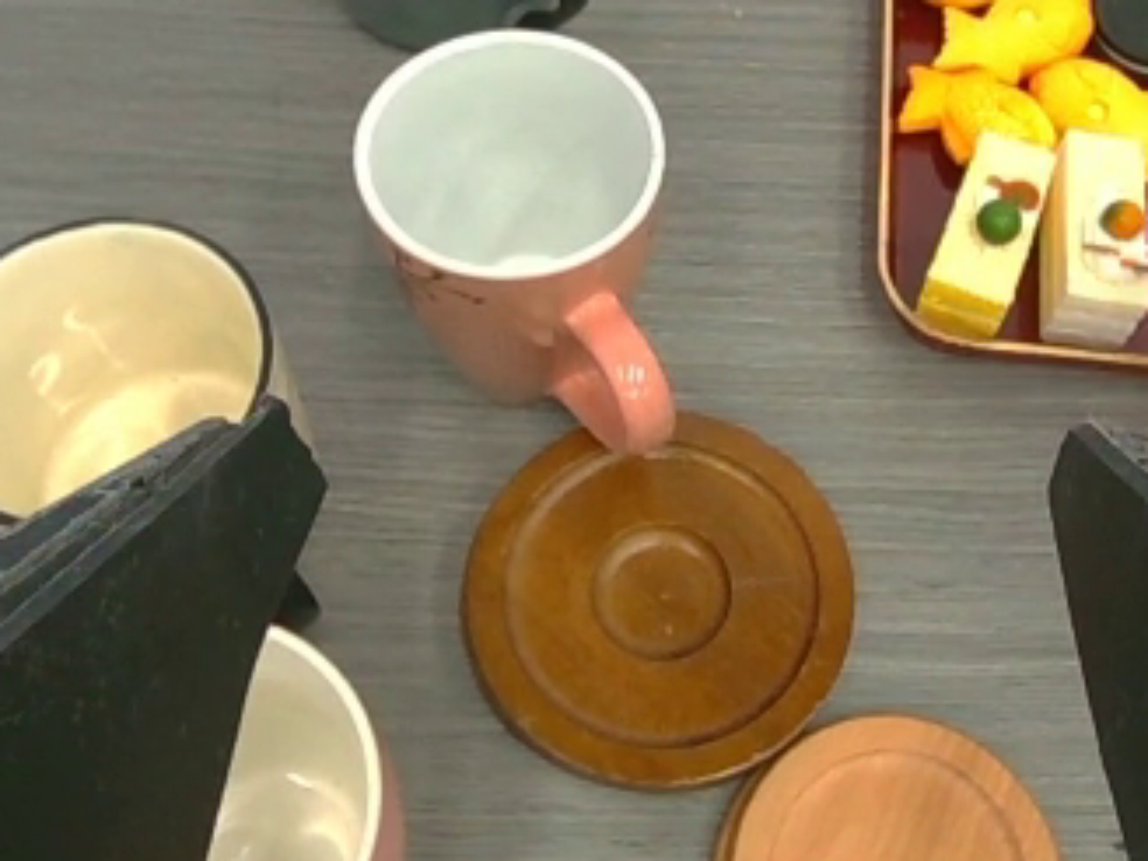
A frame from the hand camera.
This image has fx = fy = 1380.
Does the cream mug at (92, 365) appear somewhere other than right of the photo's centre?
yes

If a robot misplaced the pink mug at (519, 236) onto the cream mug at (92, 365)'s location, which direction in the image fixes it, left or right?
right

